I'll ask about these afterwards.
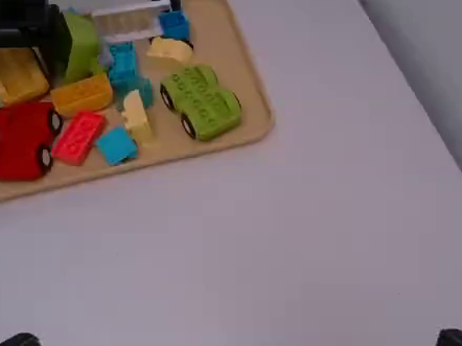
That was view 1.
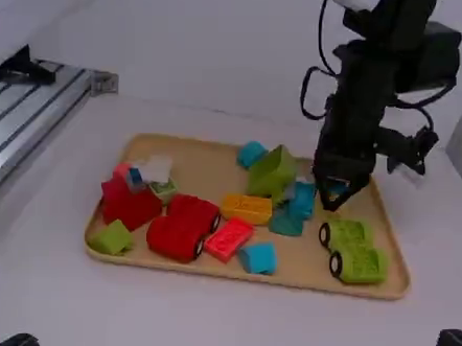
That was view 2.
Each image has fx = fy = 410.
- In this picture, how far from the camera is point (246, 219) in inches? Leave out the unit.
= 20.1
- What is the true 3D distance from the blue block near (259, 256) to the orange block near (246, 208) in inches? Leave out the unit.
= 3.2
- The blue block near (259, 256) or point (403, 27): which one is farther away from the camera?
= blue block near (259, 256)
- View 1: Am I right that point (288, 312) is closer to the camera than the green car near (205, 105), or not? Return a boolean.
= true
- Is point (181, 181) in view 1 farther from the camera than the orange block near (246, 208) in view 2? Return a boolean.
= false
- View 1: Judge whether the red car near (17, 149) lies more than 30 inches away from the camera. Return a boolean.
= false
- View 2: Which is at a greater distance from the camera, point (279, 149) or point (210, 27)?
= point (210, 27)
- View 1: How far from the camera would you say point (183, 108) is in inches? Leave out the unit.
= 17.3
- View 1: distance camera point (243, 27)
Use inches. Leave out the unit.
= 21.6
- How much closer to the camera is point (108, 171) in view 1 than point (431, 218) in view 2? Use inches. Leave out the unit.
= 6.6
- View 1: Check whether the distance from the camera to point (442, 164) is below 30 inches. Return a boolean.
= true
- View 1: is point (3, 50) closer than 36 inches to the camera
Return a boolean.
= true
